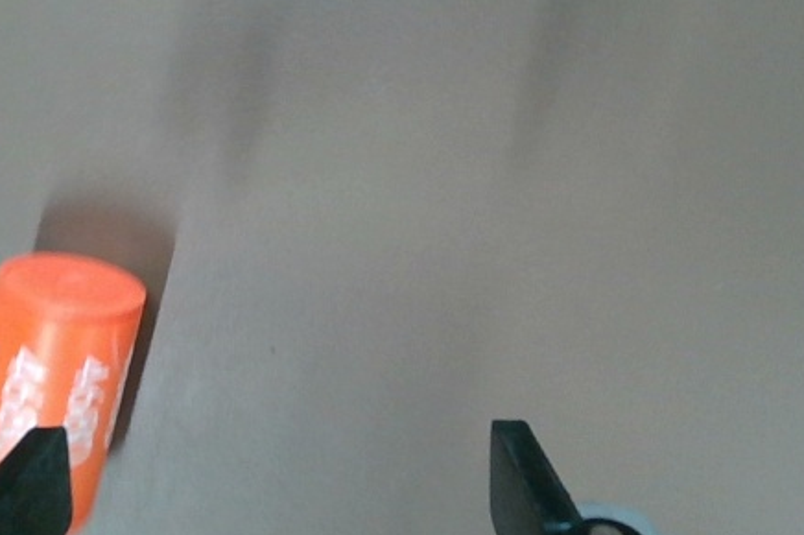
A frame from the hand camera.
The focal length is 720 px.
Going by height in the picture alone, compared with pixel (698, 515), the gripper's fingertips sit higher.
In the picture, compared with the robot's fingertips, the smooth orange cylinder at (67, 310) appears higher.
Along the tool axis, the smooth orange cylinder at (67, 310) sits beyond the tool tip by 4.4 cm.
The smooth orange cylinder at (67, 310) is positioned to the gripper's left.
